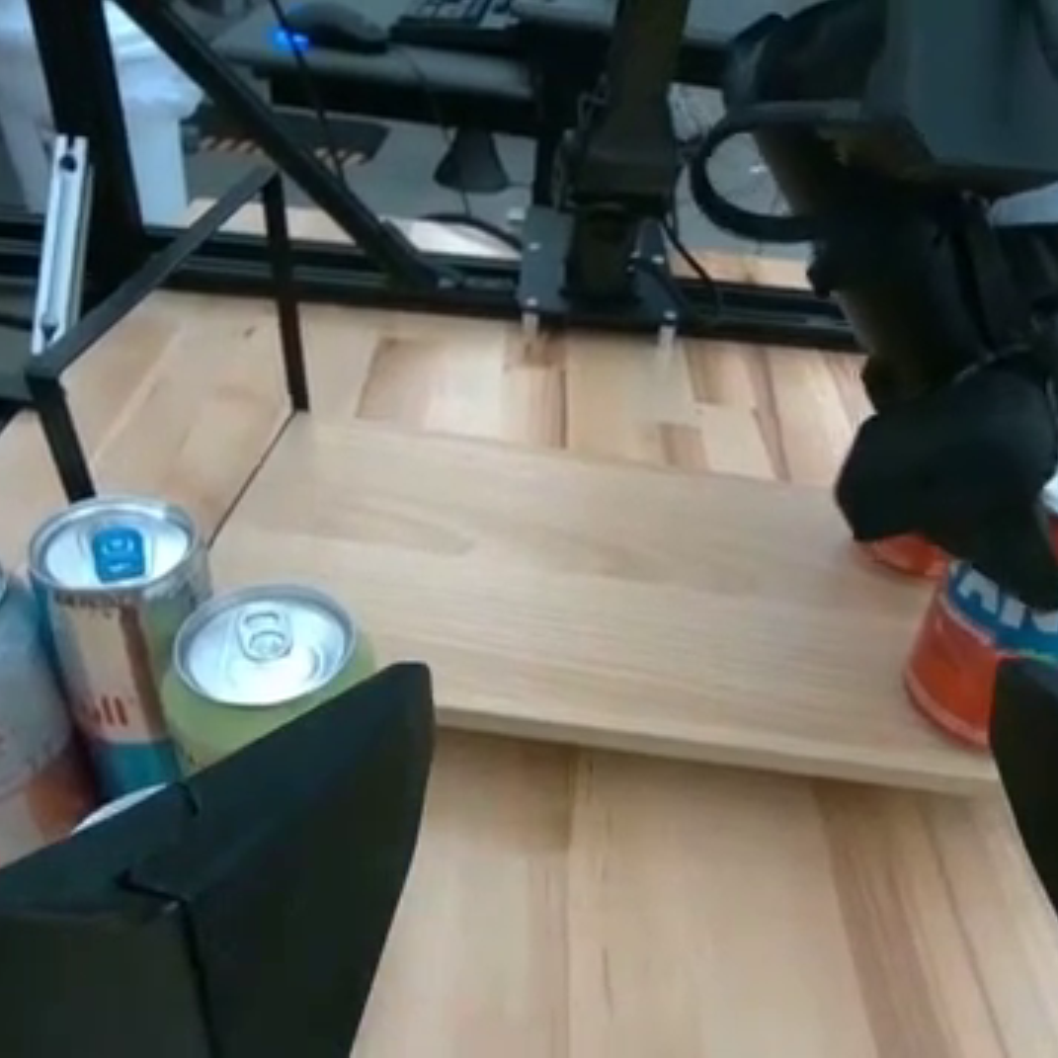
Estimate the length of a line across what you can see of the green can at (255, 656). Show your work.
True size ~ 6.0 cm
Edges: (163, 707), (342, 609)
Apparent size = sqrt((342 - 163)**2 + (707 - 609)**2) = 204 px
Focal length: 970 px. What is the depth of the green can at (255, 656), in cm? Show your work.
Depth = focal length * true size / apparent size = 970 * 6.0 / 204 = 28.5 cm
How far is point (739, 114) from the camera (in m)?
0.310
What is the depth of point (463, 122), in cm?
107.5
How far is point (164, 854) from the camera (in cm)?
6.4
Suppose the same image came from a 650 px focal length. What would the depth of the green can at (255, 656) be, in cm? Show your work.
Depth = focal length * true size / apparent size = 650 * 6.0 / 204 = 19.1 cm
